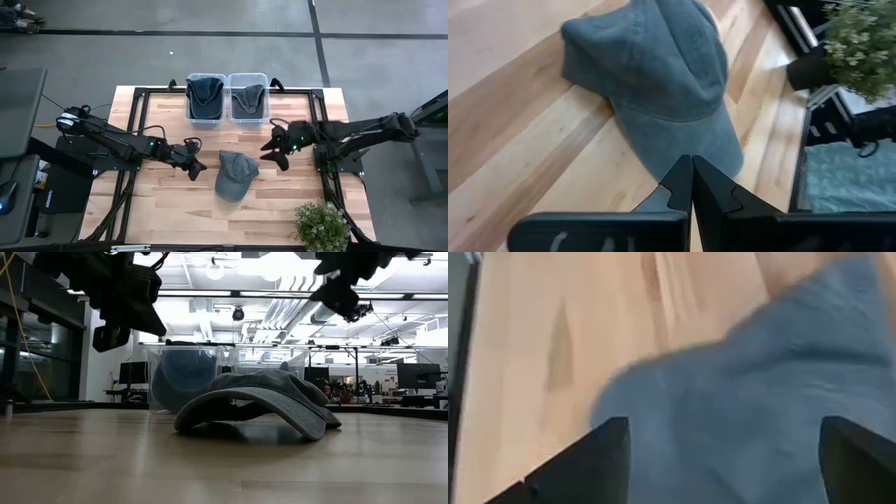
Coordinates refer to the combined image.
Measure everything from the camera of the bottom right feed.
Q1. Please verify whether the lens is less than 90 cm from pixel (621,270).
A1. Yes.

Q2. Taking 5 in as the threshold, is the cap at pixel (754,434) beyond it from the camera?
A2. Yes.

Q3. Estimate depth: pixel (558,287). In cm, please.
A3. 51.4 cm, roughly.

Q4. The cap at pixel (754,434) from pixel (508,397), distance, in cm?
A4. approx 28.7 cm

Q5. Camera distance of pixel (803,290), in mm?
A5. 283 mm from the camera.

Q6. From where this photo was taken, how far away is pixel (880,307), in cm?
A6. Roughly 27.6 cm.

